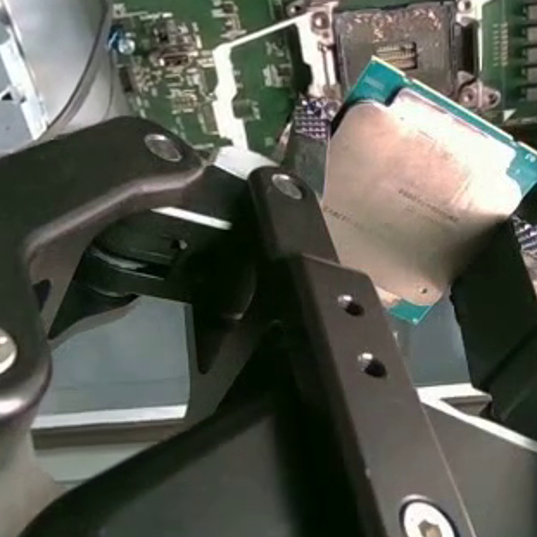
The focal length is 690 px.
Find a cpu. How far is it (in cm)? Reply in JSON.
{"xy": [420, 189], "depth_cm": 13.8}
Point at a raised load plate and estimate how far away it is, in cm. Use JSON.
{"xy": [268, 52], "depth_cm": 34.5}
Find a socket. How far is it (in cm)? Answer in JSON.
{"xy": [401, 33], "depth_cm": 33.6}
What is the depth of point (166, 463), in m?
0.065
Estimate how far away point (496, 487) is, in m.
0.081
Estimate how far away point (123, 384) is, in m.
0.291
